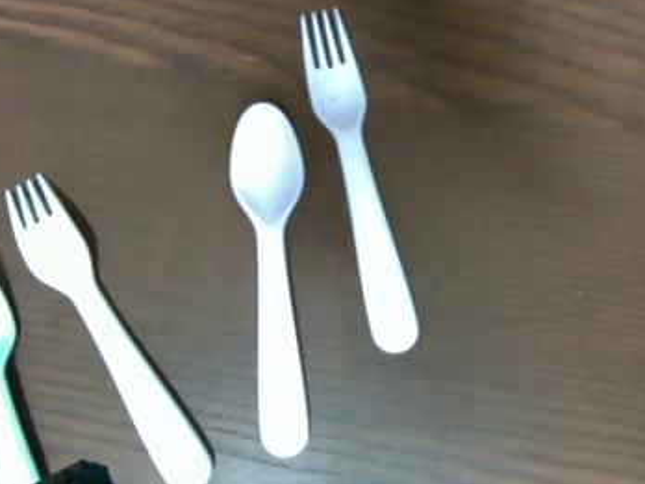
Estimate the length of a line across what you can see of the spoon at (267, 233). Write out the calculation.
True size ≈ 16.2 cm
Edges: (265, 102), (273, 455)
Size in pixels = √((273 − 265)² + (455 − 102)²) = 353 px
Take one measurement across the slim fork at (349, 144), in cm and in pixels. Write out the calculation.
True size ≈ 16.5 cm
Edges: (317, 13), (401, 351)
Size in pixels = √((401 − 317)² + (351 − 13)²) = 348 px
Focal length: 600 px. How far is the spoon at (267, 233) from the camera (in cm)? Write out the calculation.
Depth = focal length × true size / size in pixels = 600 × 16.2 / 353 = 27.5 cm
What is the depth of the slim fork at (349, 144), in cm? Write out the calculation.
Depth = focal length × true size / size in pixels = 600 × 16.5 / 348 = 28.4 cm
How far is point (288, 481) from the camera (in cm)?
28.0
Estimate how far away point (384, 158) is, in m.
0.287
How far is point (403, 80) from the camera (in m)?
0.289
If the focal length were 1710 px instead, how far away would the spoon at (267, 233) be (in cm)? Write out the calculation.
Depth = focal length × true size / size in pixels = 1710 × 16.2 / 353 = 78.5 cm
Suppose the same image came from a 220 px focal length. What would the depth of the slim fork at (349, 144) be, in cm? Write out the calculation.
Depth = focal length × true size / size in pixels = 220 × 16.5 / 348 = 10.4 cm
